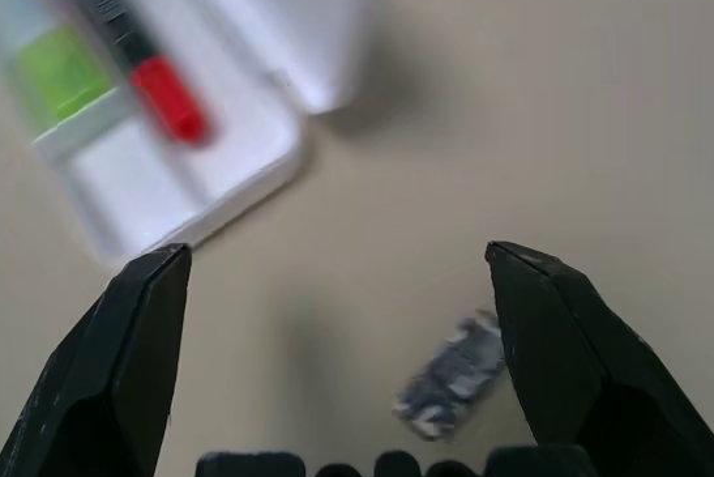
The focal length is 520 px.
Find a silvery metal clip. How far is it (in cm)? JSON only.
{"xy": [454, 377], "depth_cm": 15.7}
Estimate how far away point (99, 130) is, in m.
0.195
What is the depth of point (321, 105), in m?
0.166
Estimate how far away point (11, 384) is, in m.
0.175
